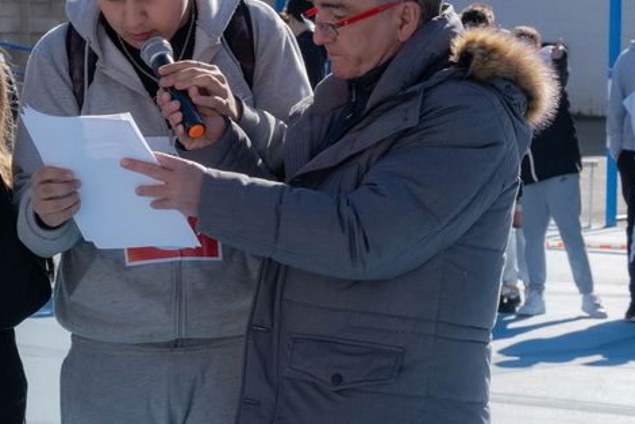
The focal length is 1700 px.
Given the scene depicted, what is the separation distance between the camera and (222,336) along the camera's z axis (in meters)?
3.49

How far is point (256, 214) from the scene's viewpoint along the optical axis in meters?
3.08

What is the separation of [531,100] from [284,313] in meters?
0.62

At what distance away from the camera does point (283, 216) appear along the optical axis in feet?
10.1

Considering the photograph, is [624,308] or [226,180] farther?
[624,308]

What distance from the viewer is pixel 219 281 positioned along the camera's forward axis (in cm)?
347

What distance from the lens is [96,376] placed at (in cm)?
347

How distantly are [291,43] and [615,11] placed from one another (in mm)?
13720

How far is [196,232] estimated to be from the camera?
11.4ft

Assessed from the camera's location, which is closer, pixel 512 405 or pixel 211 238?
pixel 211 238

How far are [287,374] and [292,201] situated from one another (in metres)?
0.34

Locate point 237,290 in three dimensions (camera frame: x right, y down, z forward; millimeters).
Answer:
(-165, 163, 3489)

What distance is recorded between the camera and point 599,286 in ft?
41.9

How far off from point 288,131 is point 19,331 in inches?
263

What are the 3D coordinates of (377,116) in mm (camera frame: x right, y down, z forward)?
(111, -177, 3157)

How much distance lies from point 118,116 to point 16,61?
22376 mm

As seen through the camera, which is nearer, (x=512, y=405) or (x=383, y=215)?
(x=383, y=215)

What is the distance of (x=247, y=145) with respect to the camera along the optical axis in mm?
3364

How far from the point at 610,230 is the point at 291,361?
13.7 m

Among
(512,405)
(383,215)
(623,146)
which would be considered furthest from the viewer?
(623,146)

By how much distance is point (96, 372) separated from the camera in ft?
11.4

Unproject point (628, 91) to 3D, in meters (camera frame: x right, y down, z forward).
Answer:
(2.15, -0.84, 11.89)

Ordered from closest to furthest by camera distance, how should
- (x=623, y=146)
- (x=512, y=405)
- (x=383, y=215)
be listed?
1. (x=383, y=215)
2. (x=512, y=405)
3. (x=623, y=146)
